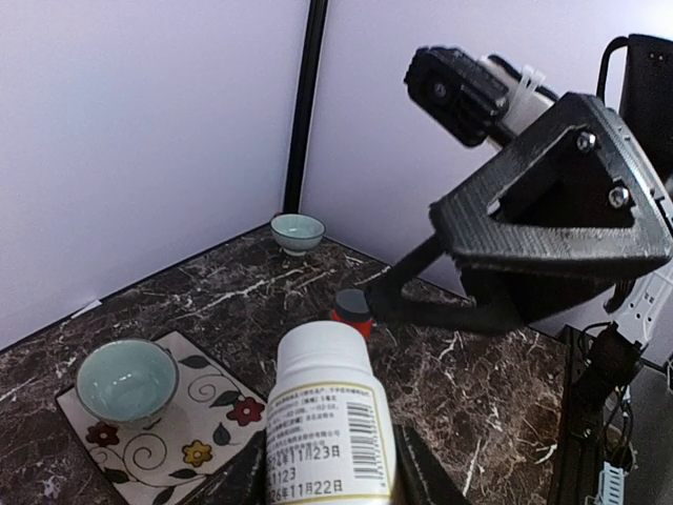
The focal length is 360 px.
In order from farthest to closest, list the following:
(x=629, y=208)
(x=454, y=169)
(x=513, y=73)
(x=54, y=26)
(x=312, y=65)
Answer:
(x=312, y=65)
(x=454, y=169)
(x=54, y=26)
(x=513, y=73)
(x=629, y=208)

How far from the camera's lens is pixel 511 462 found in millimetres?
368

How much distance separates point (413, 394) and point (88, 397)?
0.41 metres

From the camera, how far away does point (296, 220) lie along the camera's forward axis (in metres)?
0.76

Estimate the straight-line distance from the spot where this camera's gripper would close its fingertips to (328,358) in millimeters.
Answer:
27

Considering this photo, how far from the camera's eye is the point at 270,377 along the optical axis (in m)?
0.46

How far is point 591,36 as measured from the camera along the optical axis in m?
0.44

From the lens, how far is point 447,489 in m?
0.06

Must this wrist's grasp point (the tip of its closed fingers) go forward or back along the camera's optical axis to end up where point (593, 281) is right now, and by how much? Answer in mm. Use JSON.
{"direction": "forward", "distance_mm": 23}

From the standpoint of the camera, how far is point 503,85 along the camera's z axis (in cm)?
14.7

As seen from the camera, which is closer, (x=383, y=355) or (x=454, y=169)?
(x=383, y=355)

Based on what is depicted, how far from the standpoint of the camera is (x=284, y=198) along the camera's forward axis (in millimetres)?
929

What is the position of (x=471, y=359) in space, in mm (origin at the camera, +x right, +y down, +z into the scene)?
(232, 169, 536)

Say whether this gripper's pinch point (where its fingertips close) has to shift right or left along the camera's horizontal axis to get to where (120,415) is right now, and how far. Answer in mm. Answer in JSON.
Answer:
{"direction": "left", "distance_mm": 225}

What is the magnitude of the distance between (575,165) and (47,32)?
22.14 inches

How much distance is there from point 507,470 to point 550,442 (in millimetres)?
97

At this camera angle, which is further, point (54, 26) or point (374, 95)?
point (374, 95)

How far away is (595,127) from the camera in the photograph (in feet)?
0.30

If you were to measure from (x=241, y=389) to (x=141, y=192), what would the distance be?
37.6 centimetres

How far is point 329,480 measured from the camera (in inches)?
2.51

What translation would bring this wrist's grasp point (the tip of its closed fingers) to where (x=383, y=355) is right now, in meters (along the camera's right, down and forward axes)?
(0.081, 0.098, 0.434)

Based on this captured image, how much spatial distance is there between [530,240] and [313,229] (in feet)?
2.19

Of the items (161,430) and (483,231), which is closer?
(483,231)

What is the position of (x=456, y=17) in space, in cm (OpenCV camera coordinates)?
(25.1, -46.1, 56.7)

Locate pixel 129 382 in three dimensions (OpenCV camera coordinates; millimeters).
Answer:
(-230, 149, 359)

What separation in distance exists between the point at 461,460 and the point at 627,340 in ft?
0.94

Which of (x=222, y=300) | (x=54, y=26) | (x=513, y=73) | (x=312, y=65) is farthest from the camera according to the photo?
(x=312, y=65)
